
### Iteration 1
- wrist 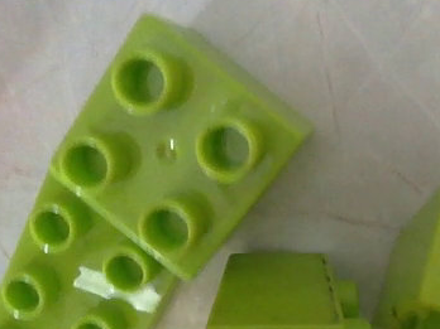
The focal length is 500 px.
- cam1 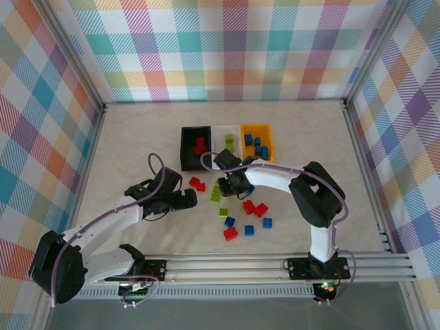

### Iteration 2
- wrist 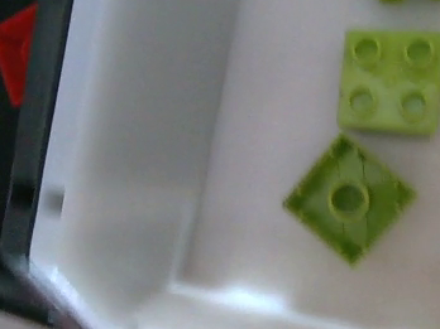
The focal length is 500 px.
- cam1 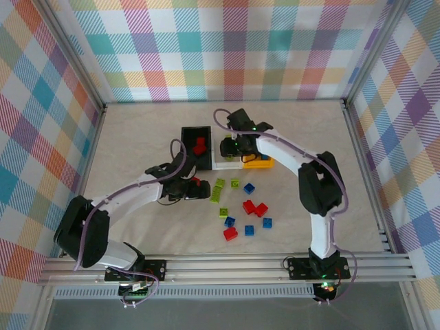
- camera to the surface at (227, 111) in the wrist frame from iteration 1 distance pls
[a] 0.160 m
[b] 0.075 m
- b
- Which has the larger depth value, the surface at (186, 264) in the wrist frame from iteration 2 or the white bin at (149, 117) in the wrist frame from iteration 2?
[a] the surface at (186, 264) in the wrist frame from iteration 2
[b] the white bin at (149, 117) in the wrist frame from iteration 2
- a
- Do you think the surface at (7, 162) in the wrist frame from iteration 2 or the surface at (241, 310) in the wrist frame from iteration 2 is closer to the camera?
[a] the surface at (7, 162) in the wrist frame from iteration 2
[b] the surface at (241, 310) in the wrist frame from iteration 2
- b
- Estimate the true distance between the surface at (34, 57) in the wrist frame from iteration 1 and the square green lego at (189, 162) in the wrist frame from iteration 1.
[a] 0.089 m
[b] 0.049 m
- b
